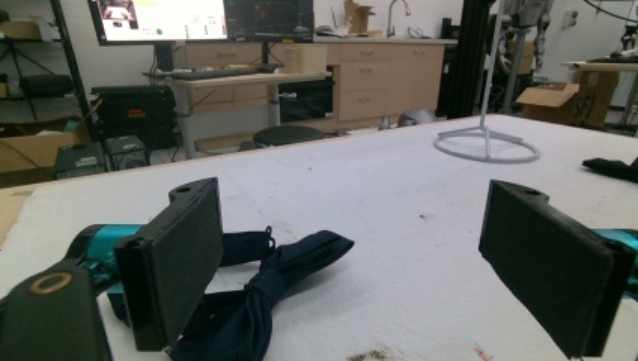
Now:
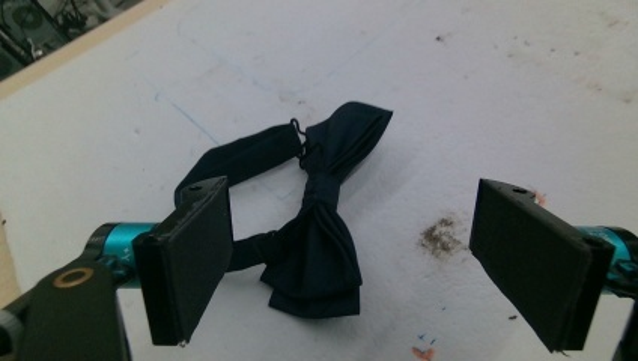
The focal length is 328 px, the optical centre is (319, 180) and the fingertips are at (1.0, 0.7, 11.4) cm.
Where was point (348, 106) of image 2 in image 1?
[320, 232]
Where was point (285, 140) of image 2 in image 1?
[255, 242]
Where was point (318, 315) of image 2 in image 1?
out of view
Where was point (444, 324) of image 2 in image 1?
out of view
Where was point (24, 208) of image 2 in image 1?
[23, 246]
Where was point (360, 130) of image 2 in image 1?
[317, 243]
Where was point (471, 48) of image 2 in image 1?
[448, 228]
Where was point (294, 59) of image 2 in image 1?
[298, 204]
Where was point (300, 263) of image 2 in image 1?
[210, 342]
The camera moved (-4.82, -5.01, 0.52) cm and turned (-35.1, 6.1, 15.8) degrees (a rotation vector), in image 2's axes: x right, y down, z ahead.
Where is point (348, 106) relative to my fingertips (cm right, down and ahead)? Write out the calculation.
Same point in image 1: (320, 232)
Lens distortion: small
Corrected for the turn = (320, 232) rotated by (35.1, -6.1, -15.8) degrees = (268, 25)
Shift in y = 25 - 106 = -81 px
Pixels from centre = 25 - 180 = -155 px
Depth = (focal length · move down - pixels from centre · move ahead) / shift = (328 · (-5.01) - (-155) · 0.52) / (-81) = (-1643.28 - (-80.6)) / (-81) = -1562.68 / (-81) = 19.3 cm
Right of the camera = (x - centre x) · depth / focal length = (348 - 319) · 19.3 / 328 = 1.7 cm
Down from the camera = (y - centre y) · depth / focal length = (106 - 180) · 19.3 / 328 = -4.4 cm
Offset = (right, down, depth) - fingertips = (1.7, -4.4, 19.3) - (1.0, 0.7, 11.4) = (0.7, -5.1, 7.9) cm
Between the fingers? no
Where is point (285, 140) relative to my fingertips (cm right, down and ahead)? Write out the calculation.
Same point in image 1: (255, 242)
Lens distortion: small
Corrected for the turn = (255, 242) rotated by (35.1, -6.1, -15.8) degrees = (203, 56)
Shift in y = 56 - 140 = -84 px
Pixels from centre = 56 - 180 = -124 px
Depth = (focal length · move down - pixels from centre · move ahead) / shift = (328 · (-5.01) - (-124) · 0.52) / (-84) = (-1643.28 - (-64.48)) / (-84) = -1578.8 / (-84) = 18.8 cm
Right of the camera = (x - centre x) · depth / focal length = (285 - 319) · 18.8 / 328 = -1.9 cm
Down from the camera = (y - centre y) · depth / focal length = (140 - 180) · 18.8 / 328 = -2.3 cm
Offset = (right, down, depth) - fingertips = (-1.9, -2.3, 18.8) - (1.0, 0.7, 11.4) = (-2.9, -3.0, 7.4) cm
Between the fingers? no
